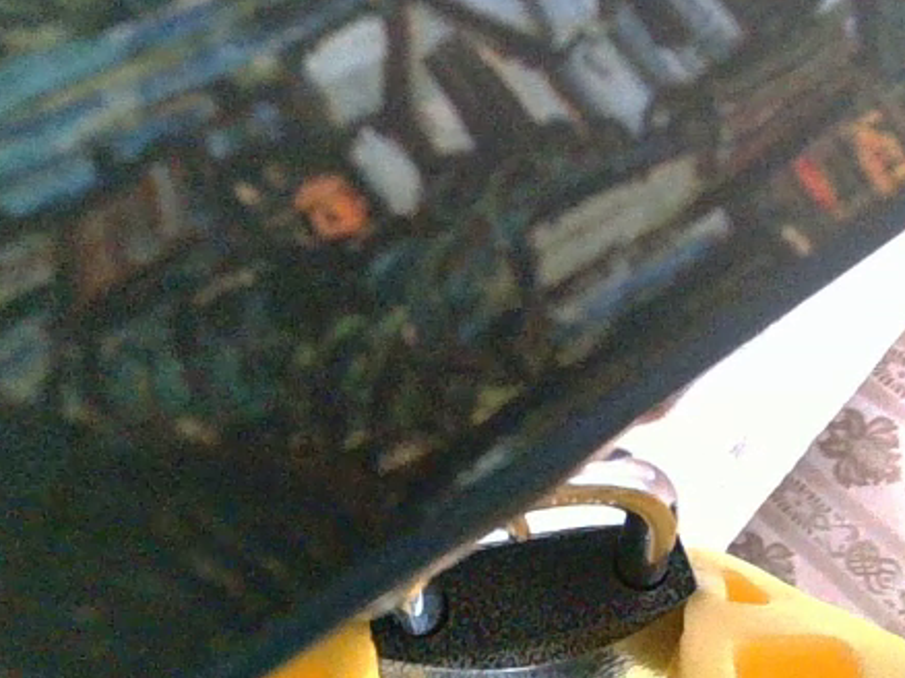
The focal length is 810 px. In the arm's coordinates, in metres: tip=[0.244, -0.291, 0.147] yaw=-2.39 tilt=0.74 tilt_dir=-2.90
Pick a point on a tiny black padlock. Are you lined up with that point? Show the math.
Tiny black padlock: pixel (534, 617)
Going straight down, the gripper lands at: (524, 599)
Error right in the image ≈ -0.004 m
Error up in the image ≈ 0.010 m, after correcting for the viewing angle (in raw pixels, the point is below the landing spot)
Image right, in the arm's axes = (cos(yaw), sin(yaw)) = (cos(-2.39), sin(-2.39)) = (-0.731, -0.683)
Image up, in the arm's axes = (-sin(yaw), cos(yaw)) = (0.683, -0.731)
Move = error right · image right + error up · image up = -0.004 · (-0.731, -0.683) + 0.010 · (0.683, -0.731) = (0.010, -0.005) m
New position = tip + move = (0.244, -0.291) + (0.010, -0.005) = (0.254, -0.296) m
Distance to move = √(0.010² + (-0.005)²) = 0.011 m
Lined up (within 0.02 m)? 0.011 < 0.02, so yes
